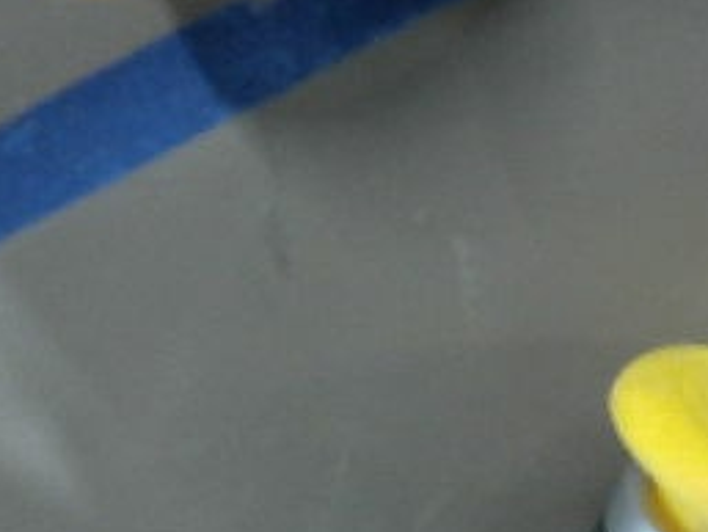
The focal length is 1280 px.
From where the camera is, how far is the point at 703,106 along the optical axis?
0.131 meters

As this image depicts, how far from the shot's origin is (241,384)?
0.139 meters

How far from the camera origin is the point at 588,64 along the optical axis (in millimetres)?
129

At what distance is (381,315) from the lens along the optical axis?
0.451 ft

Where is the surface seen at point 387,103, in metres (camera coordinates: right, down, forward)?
(0.003, -0.016, 0.130)

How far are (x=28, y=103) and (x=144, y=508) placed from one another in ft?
0.147

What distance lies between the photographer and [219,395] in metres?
0.140

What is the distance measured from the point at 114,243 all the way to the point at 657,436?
0.057 meters

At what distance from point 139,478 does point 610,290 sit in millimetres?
54

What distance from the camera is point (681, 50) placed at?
0.129 m

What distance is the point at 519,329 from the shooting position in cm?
13.8

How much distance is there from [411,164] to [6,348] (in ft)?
0.147

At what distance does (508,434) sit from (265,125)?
0.043 meters

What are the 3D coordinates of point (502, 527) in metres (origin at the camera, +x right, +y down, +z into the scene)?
(0.017, 0.030, 0.146)

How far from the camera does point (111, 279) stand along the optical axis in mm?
135

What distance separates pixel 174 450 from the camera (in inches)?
5.57

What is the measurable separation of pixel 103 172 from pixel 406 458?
4.4 centimetres

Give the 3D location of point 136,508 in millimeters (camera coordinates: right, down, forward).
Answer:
(-23, 26, 143)
